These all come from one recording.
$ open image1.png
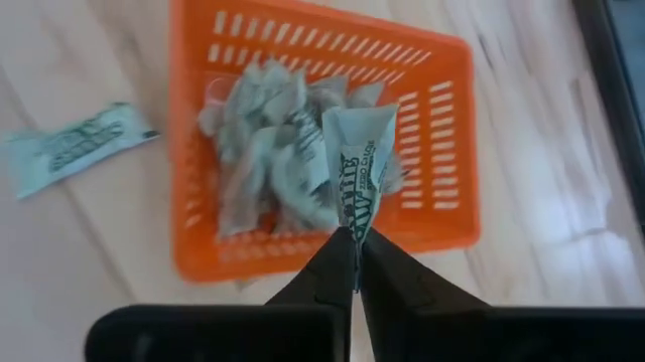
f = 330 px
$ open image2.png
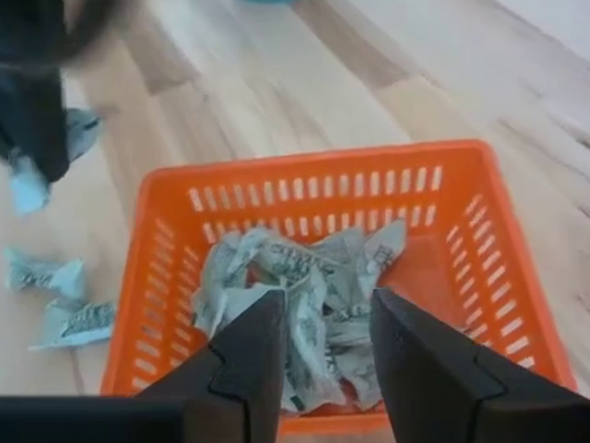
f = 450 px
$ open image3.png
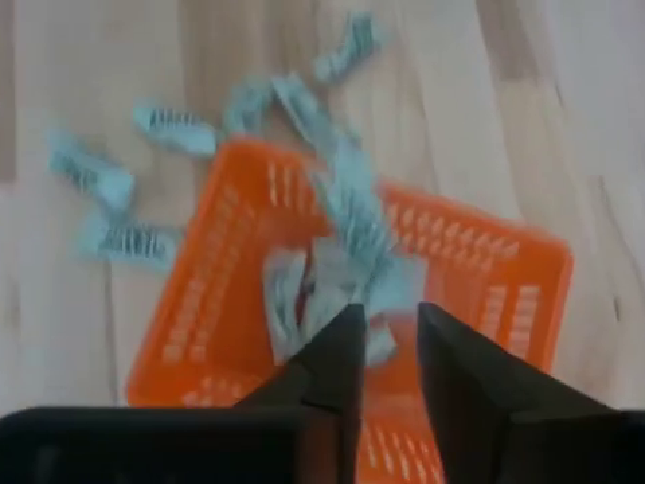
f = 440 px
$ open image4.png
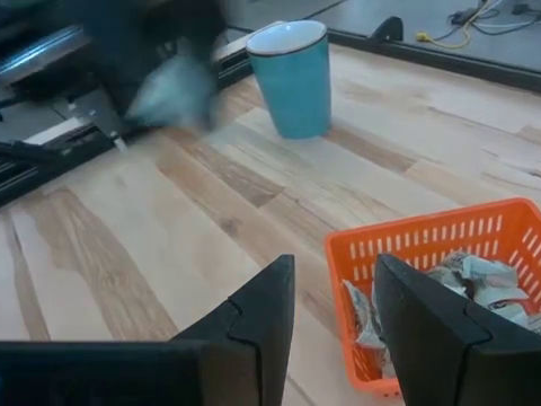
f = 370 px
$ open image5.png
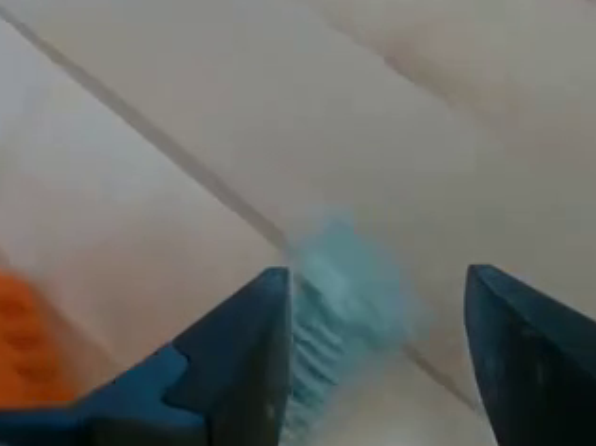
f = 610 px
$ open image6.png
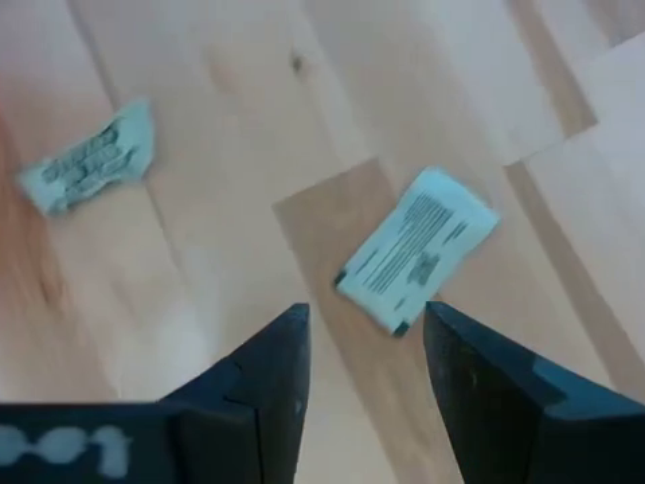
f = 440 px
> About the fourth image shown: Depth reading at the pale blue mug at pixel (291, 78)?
16.3 inches
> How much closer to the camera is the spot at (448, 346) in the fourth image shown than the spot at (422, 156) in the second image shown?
5.2 inches
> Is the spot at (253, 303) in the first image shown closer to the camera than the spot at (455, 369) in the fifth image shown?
no
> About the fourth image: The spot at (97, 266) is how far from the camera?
15.4 inches
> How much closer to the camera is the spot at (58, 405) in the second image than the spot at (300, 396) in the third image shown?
1.0 inches
